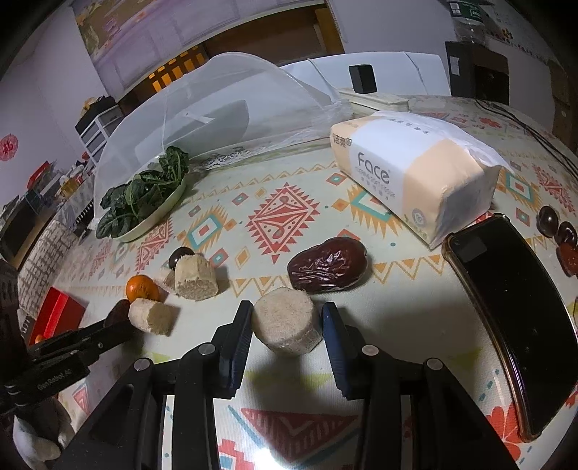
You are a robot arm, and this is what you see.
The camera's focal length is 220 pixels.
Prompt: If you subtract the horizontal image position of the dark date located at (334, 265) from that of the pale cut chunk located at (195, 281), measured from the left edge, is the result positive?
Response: No

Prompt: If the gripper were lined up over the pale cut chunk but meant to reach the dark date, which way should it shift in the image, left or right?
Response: Right

